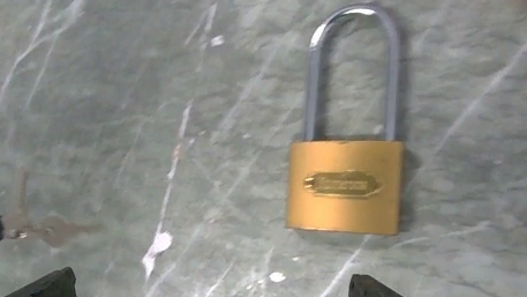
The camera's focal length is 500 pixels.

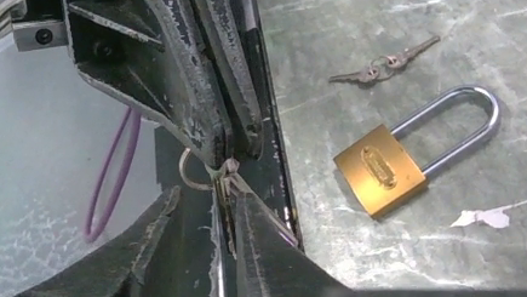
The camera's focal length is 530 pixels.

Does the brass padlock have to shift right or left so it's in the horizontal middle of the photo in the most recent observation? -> left
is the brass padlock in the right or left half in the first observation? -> right
